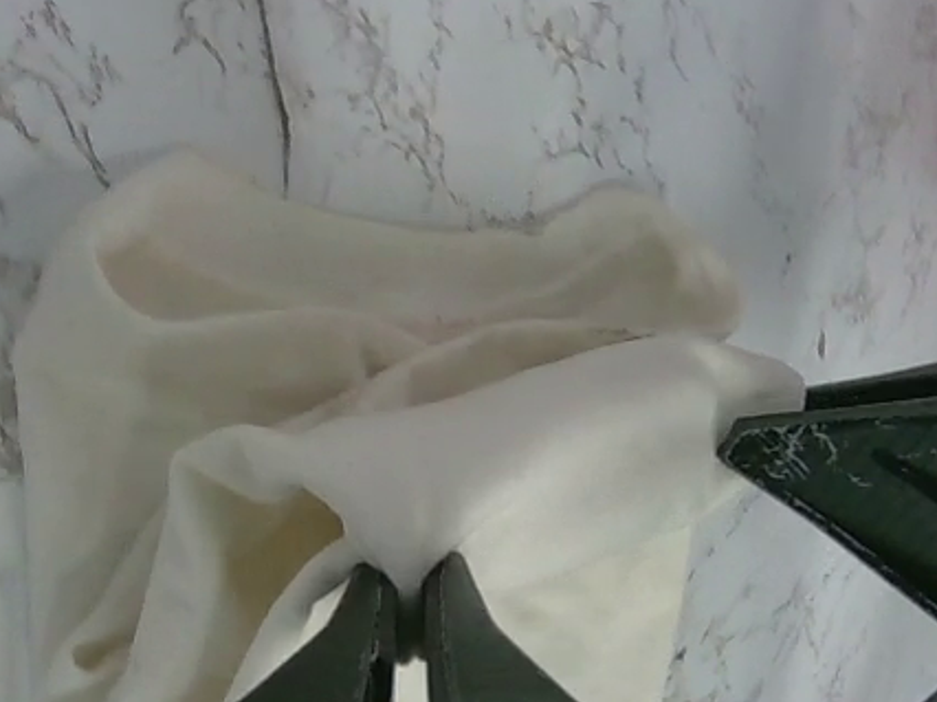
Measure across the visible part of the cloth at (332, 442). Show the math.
Physical size ≈ 16.8 cm
Opposite edges: (20, 432), (712, 455)
Size in the image = √((712 - 20)² + (455 - 432)²) = 692 px
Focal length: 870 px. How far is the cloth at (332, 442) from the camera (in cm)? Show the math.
Distance = focal length · physical size / size in the image = 870 · 16.8 / 692 = 21.1 cm
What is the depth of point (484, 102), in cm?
22.0
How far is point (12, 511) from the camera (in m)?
0.19
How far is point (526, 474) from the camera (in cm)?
16.6
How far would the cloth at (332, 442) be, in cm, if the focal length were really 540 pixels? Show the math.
Distance = focal length · physical size / size in the image = 540 · 16.8 / 692 = 13.1 cm
